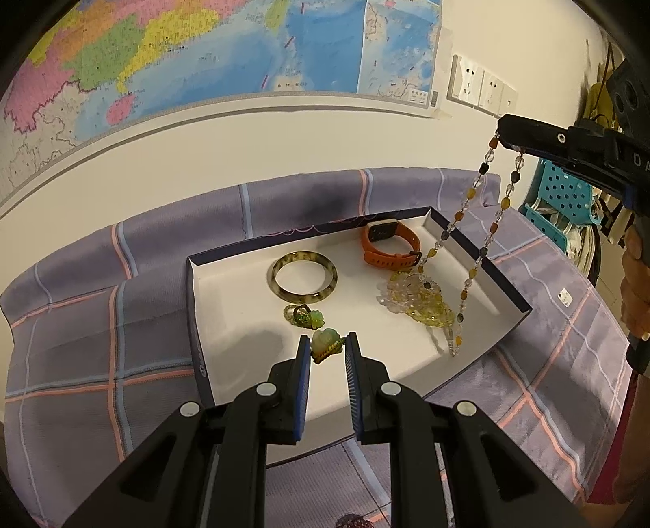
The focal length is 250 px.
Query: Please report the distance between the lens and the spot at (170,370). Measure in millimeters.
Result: Approximately 161 millimeters.
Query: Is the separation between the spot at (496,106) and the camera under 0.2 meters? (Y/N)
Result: N
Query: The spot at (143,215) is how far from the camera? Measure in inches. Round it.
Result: The spot at (143,215) sits about 9 inches away.
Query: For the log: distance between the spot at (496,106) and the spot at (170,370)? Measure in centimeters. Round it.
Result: That's roughly 66 centimeters.
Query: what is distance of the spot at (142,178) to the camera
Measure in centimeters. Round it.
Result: About 21 centimeters.
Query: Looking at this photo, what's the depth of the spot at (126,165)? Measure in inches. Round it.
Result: Somewhere near 8 inches.
